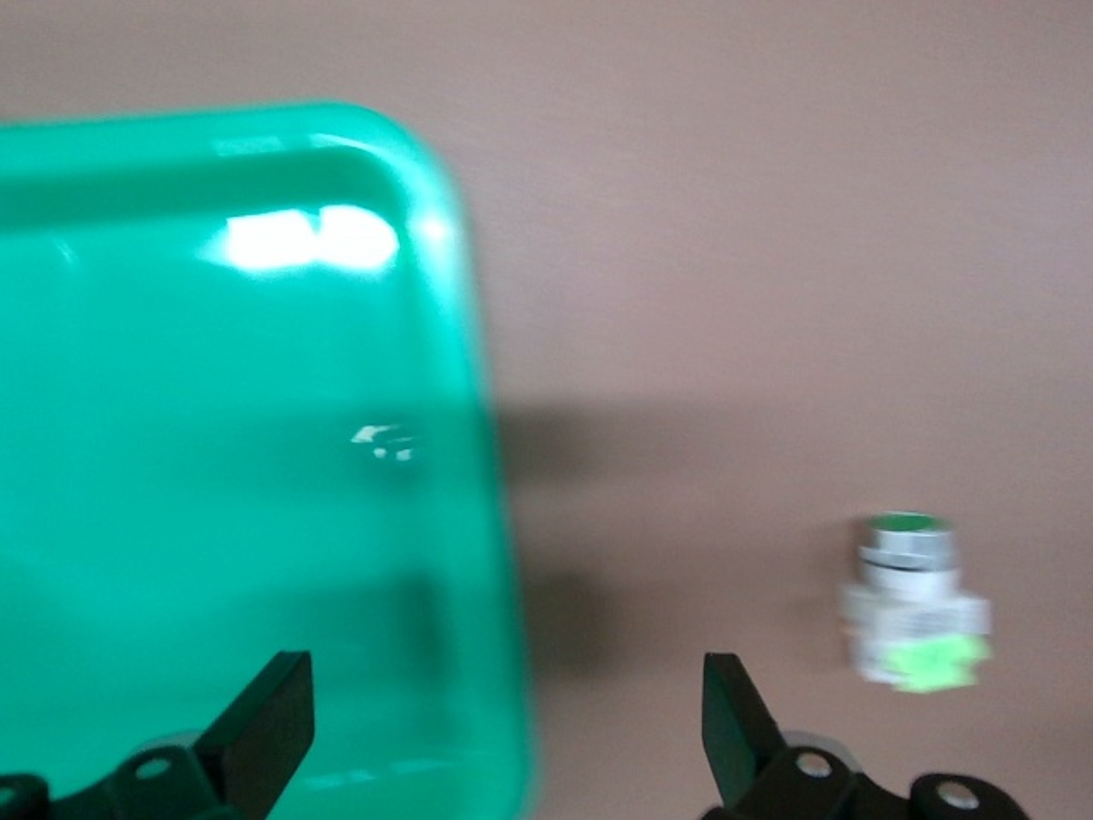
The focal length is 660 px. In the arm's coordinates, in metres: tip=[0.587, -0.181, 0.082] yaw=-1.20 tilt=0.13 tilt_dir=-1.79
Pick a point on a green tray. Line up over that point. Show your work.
Green tray: pixel (248, 462)
Where the gripper would land: (502, 575)
Offset right in the image ≈ -0.089 m
Offset up in the image ≈ 0.036 m
Image right, in the arm's axes = (cos(yaw), sin(yaw)) = (cos(-1.20), sin(-1.20)) = (0.362, -0.932)
Image up, in the arm's axes = (-sin(yaw), cos(yaw)) = (0.932, 0.362)
Move = offset right × image right + offset up × image up = -0.089 × (0.362, -0.932) + 0.036 × (0.932, 0.362) = (0.001, 0.096) m
Goal = tip + move = (0.587, -0.181) + (0.001, 0.096) = (0.588, -0.085) m
Distance to move = √(0.001² + 0.096²) = 0.096 m
Lined up to begin with (within 0.02 m)? 0.096 ≥ 0.02, so no
